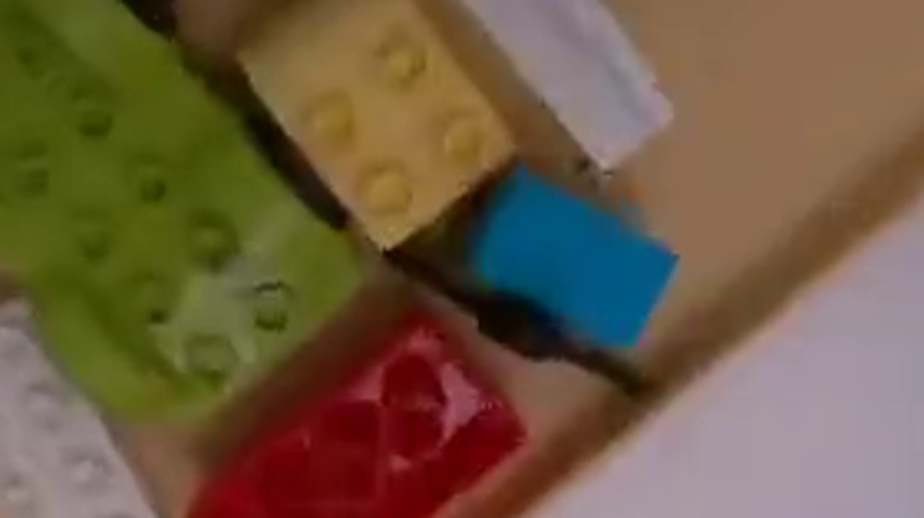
the small yellow block near column 354, row 67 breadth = 3.2cm
the red block near column 384, row 450 to the blue block near column 552, row 249 straight line = 5.3cm
estimated width of the blue block near column 552, row 249 = 2.0cm
the small yellow block near column 354, row 67 measured length = 4.7cm
the blue block near column 552, row 249 measured length = 3.5cm
